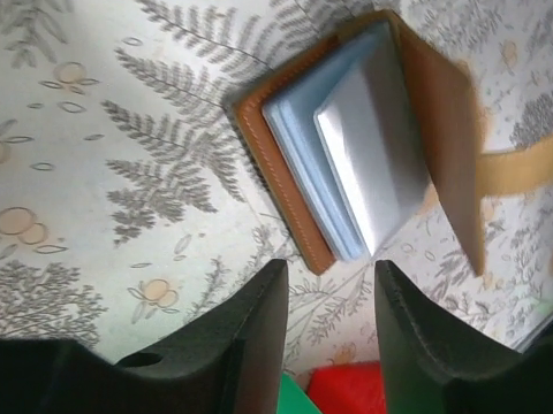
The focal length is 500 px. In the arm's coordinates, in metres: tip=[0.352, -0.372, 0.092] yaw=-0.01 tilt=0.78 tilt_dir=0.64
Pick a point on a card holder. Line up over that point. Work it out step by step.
Card holder: pixel (293, 191)
Going straight down, the gripper lands at: (220, 185)
Gap right in the image ≈ 0.029 m
Gap up in the image ≈ -0.008 m
Image right, in the arm's axes = (cos(yaw), sin(yaw)) = (cos(-0.01), sin(-0.01)) = (1.000, -0.010)
Image up, in the arm's axes = (-sin(yaw), cos(yaw)) = (0.010, 1.000)
Move = gap right * image right + gap up * image up = 0.029 * (1.000, -0.010) + (-0.008) * (0.010, 1.000) = (0.029, -0.008) m
Target = tip + move = (0.352, -0.372) + (0.029, -0.008) = (0.381, -0.380) m
Distance to move = sqrt(0.029^2 + (-0.008)^2) = 0.030 m
Already lined up (within 0.02 m)? 0.030 >= 0.02, so no
